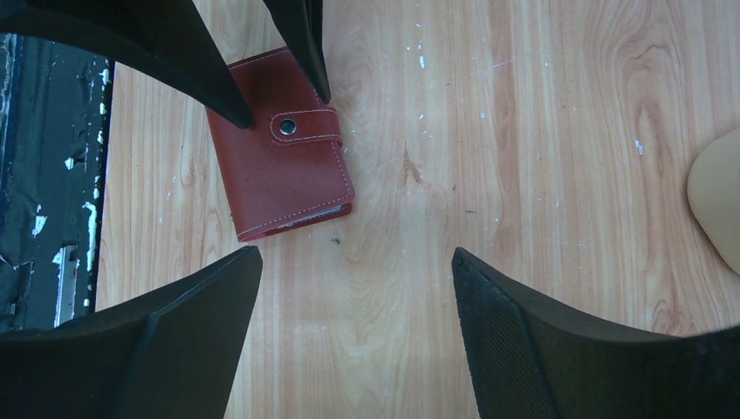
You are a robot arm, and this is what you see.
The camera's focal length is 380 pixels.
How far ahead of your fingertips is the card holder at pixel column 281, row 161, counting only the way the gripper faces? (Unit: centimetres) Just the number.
8.3
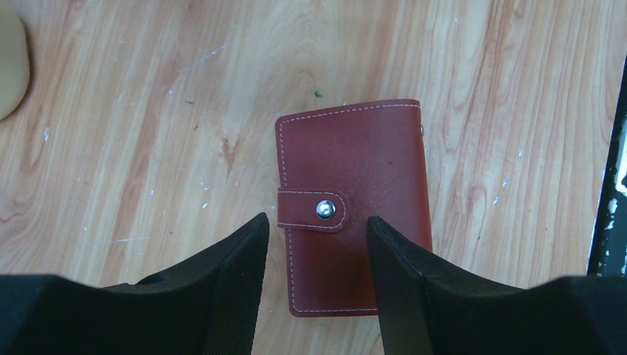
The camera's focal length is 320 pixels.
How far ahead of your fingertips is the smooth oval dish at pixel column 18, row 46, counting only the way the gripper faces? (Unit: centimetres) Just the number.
14.1
